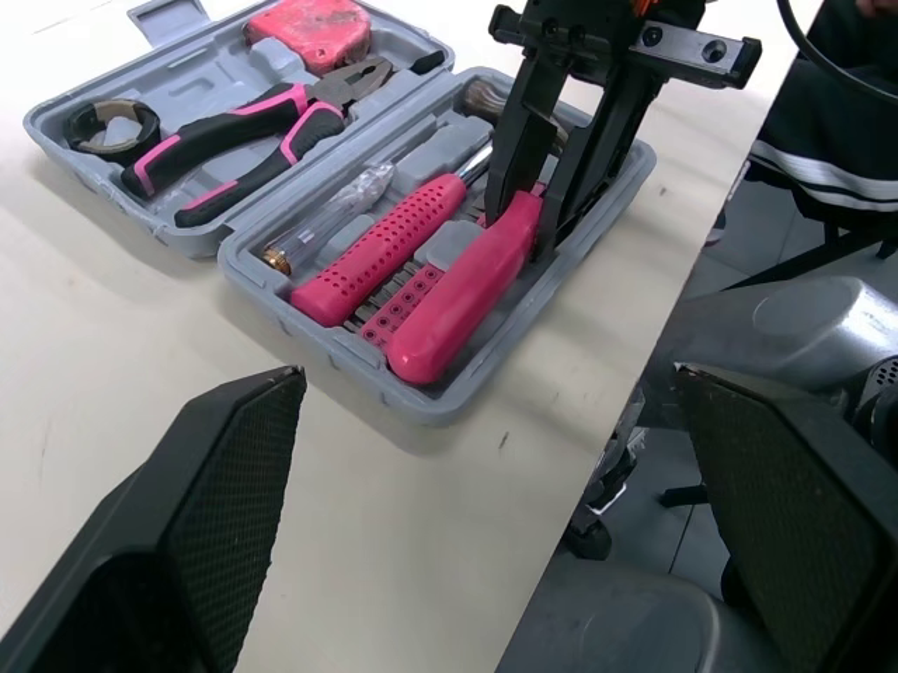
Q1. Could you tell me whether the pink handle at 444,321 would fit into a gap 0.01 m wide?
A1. No

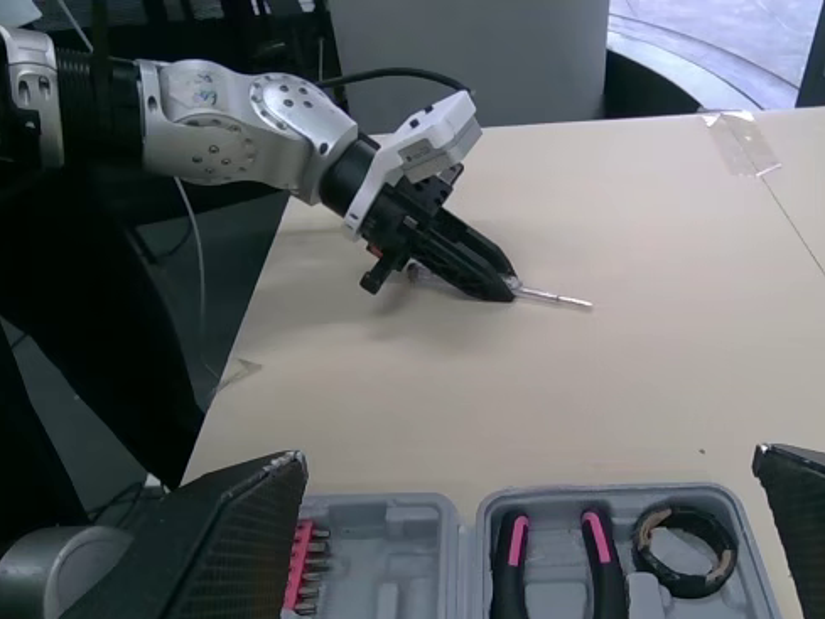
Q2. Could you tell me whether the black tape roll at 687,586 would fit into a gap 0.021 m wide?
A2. No

